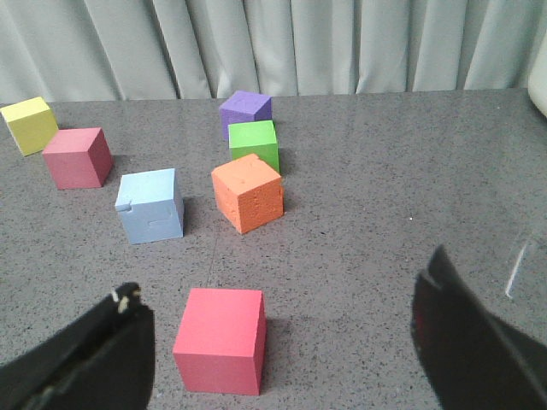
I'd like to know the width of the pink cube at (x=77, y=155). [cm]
I'd estimate 8.6 cm.
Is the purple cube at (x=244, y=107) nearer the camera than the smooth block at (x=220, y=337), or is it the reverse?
Looks like the smooth block.
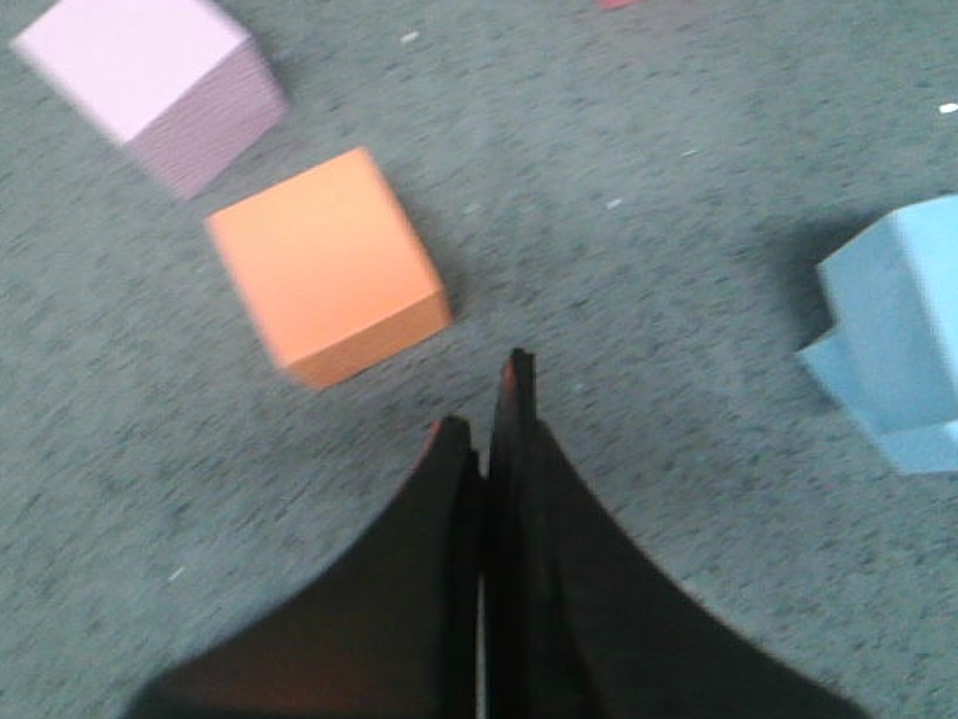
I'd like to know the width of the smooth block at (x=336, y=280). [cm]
I'd estimate 6.1 cm.
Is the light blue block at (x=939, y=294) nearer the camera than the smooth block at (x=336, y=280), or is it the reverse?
Looks like the light blue block.
